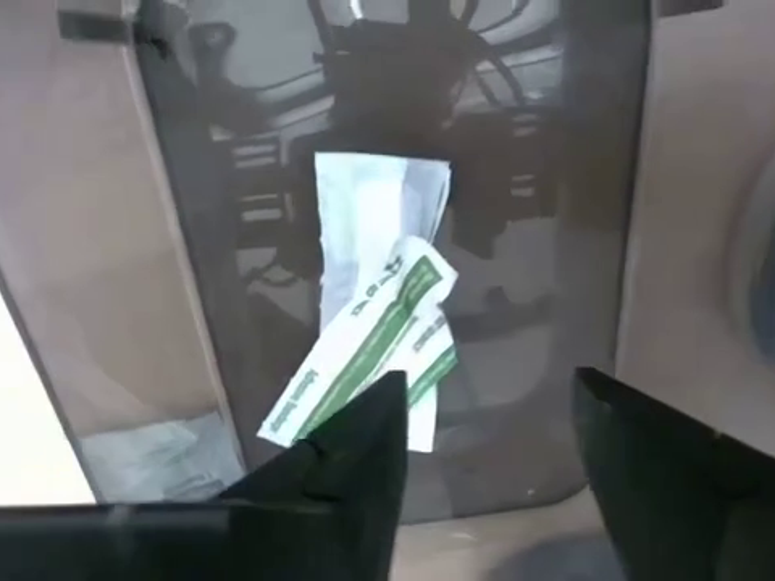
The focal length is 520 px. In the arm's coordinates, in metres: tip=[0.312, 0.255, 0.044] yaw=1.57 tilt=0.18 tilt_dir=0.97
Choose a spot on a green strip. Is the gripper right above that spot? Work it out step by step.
Green strip: pixel (422, 280)
Going straight down, the gripper lands at: (451, 295)
Offset right in the picture: about -0.011 m
Offset up in the picture: about 0.015 m
Picture right, in the arm's axes = (cos(yaw), sin(yaw)) = (cos(1.57), sin(1.57)) = (0.001, 1.000)
Picture up, in the arm's axes = (-sin(yaw), cos(yaw)) = (-1.000, 0.001)
Move = offset right * picture right + offset up * picture up = -0.011 * (0.001, 1.000) + 0.015 * (-1.000, 0.001) = (-0.015, -0.011) m
Goal = tip + move = (0.312, 0.255) + (-0.015, -0.011) = (0.297, 0.244) m
Length of the move = sqrt((-0.015)^2 + (-0.011)^2) = 0.019 m
Lined up (within 0.02 m)? 0.019 < 0.02, so yes
